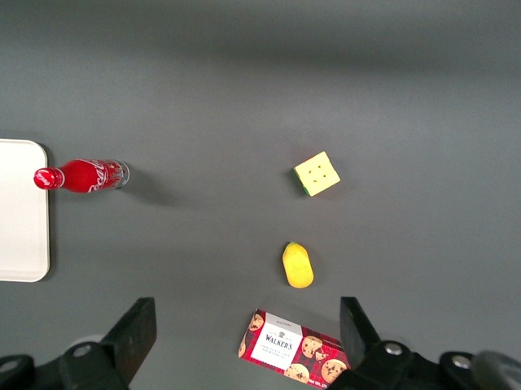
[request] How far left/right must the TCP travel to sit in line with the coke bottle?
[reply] 0.230 meters left
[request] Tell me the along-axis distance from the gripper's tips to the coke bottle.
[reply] 0.260 meters
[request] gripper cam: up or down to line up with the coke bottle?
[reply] up
